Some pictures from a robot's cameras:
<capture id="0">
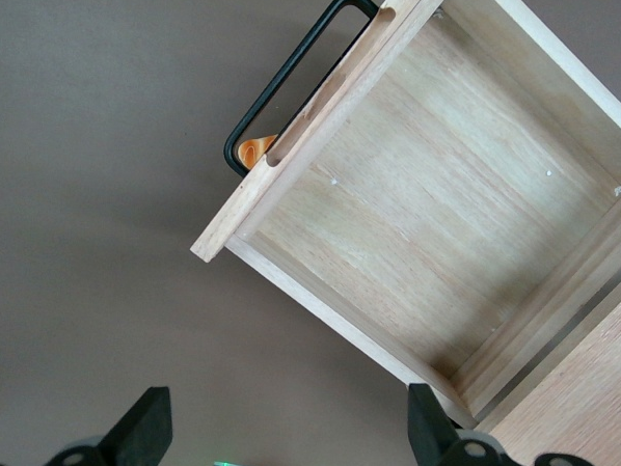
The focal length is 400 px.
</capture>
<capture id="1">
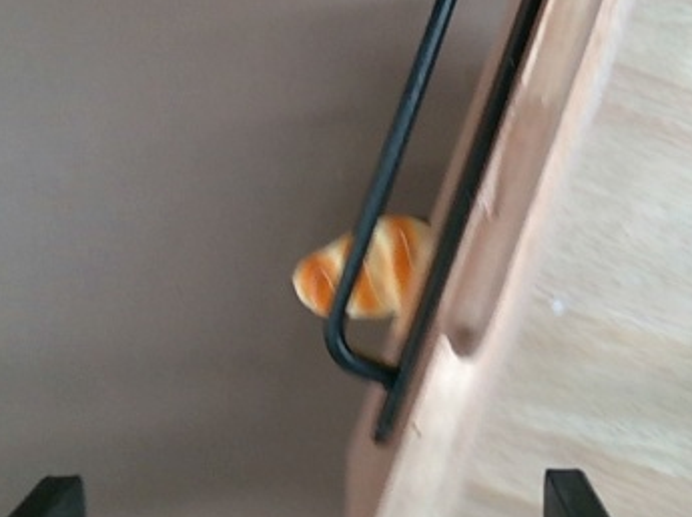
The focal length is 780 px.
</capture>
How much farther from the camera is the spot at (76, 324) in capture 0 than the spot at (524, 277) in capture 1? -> 379 millimetres
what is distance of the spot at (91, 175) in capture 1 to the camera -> 526 millimetres
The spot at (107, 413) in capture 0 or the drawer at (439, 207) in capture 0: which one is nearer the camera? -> the drawer at (439, 207) in capture 0
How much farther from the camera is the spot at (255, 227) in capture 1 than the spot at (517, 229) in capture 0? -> 130 millimetres
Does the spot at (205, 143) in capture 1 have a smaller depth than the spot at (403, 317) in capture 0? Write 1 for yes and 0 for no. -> 0
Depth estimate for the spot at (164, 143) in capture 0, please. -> 571 millimetres
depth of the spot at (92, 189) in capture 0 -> 580 millimetres
